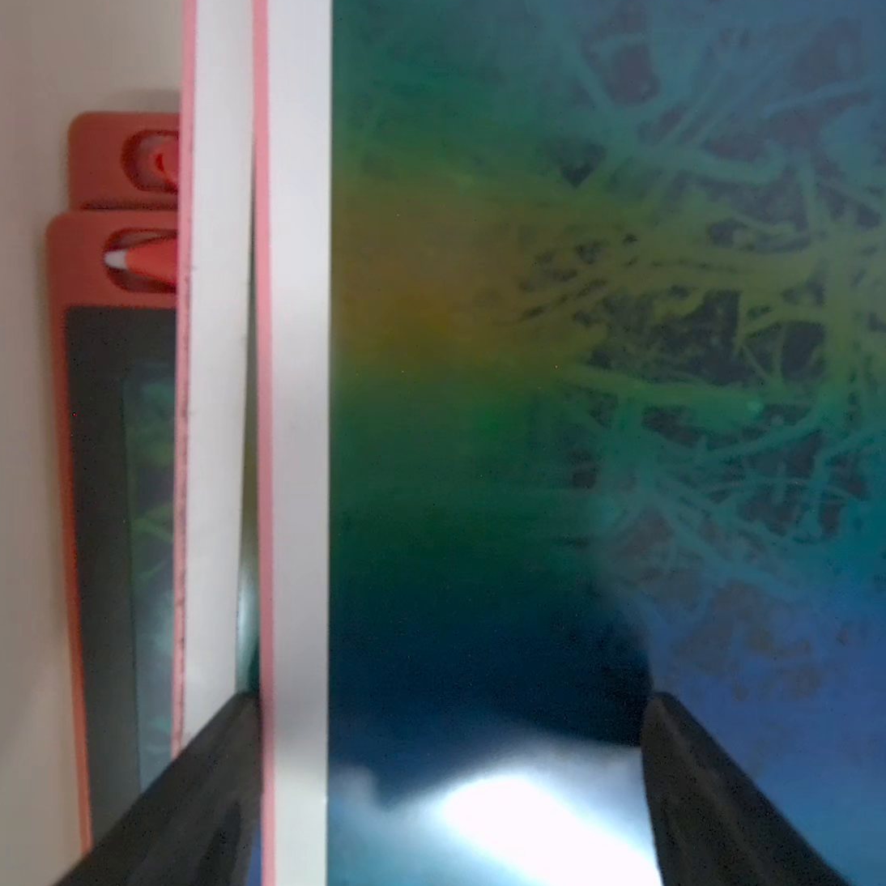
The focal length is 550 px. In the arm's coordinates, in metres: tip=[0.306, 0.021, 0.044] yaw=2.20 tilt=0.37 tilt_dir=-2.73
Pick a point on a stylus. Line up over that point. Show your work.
Stylus: at (139, 262)
Spot straight below the gripper: (462, 724)
Offset right in the image ≈ -0.060 m
Offset up in the image ≈ 0.077 m
Image right, in the arm's axes = (cos(yaw), sin(yaw)) = (cos(2.20), sin(2.20)) = (-0.589, 0.808)
Image up, in the arm's axes = (-sin(yaw), cos(yaw)) = (-0.808, -0.589)
Move = offset right × image right + offset up × image up = -0.060 × (-0.589, 0.808) + 0.077 × (-0.808, -0.589) = (-0.027, -0.094) m
New position = tip + move = (0.306, 0.021) + (-0.027, -0.094) = (0.279, -0.073) m
Distance to move = √((-0.027)² + (-0.094)²) = 0.098 m
Lined up to begin with (within 0.02 m)? 0.098 ≥ 0.02, so no
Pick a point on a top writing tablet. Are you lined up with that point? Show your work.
Top writing tablet: at (788, 357)
Spot straight below the gripper: (462, 724)
Offset right in the image ≈ 0.052 m
Offset up in the image ≈ 0.059 m
Image right, in the arm's axes = (cos(yaw), sin(yaw)) = (cos(2.20), sin(2.20)) = (-0.589, 0.808)
Image up, in the arm's axes = (-sin(yaw), cos(yaw)) = (-0.808, -0.589)
Move = offset right × image right + offset up × image up = 0.052 × (-0.589, 0.808) + 0.059 × (-0.808, -0.589) = (-0.078, 0.007) m
New position = tip + move = (0.306, 0.021) + (-0.078, 0.007) = (0.228, 0.028) m
Distance to move = √((-0.078)² + 0.007²) = 0.078 m
Lined up (within 0.02 m)? 0.078 ≥ 0.02, so no
